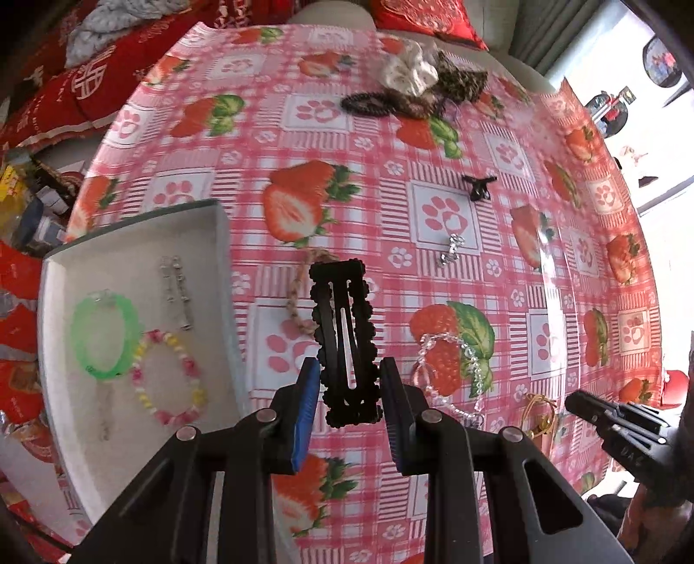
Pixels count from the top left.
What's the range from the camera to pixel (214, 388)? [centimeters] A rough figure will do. 17 centimeters
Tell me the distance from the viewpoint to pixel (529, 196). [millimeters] 268 millimeters
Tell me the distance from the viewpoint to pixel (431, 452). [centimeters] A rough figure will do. 7 centimeters
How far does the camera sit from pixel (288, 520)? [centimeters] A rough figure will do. 16 centimeters
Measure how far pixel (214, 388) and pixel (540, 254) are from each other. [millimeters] 348 millimeters
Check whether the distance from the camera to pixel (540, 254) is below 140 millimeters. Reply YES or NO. NO
